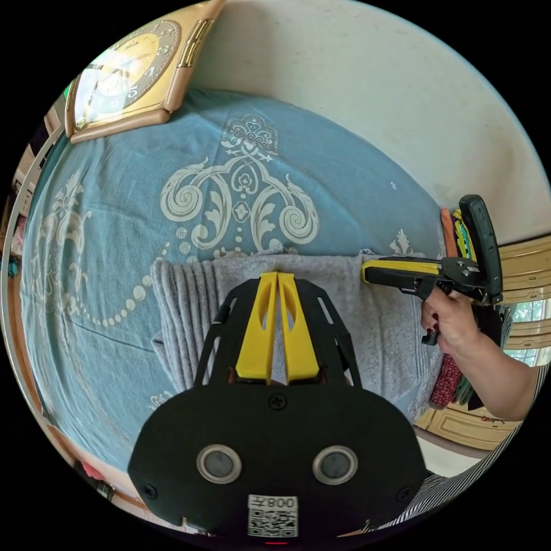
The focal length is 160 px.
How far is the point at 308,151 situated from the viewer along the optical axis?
0.997 feet

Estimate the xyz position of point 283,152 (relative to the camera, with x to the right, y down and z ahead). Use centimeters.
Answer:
(1.5, -27.8, 28.5)

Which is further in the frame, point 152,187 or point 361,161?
point 361,161

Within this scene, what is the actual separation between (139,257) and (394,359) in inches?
23.69

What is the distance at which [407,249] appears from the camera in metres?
0.394

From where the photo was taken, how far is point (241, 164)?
26.0 cm

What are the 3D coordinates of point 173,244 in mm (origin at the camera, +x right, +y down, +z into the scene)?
(-165, -57, 221)

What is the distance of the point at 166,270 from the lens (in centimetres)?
18.1

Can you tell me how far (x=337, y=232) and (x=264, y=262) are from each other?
177 mm

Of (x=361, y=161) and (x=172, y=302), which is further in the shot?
(x=361, y=161)

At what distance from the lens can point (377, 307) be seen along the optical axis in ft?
0.965

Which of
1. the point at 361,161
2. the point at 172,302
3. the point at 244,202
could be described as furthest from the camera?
the point at 361,161

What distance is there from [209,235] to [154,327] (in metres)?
0.174

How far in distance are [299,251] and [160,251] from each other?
0.235 metres

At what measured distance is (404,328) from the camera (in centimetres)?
34.3

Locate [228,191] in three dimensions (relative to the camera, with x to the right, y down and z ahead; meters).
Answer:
(-0.085, -0.156, 0.251)

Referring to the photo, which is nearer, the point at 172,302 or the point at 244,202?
the point at 172,302

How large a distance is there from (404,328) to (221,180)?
21.69 inches

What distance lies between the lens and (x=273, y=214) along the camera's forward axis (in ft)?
0.895

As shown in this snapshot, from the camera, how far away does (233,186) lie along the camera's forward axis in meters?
0.253

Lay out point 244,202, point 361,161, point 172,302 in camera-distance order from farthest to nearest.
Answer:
point 361,161 > point 244,202 > point 172,302

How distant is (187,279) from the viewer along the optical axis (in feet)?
0.624

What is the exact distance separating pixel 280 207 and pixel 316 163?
0.163 m
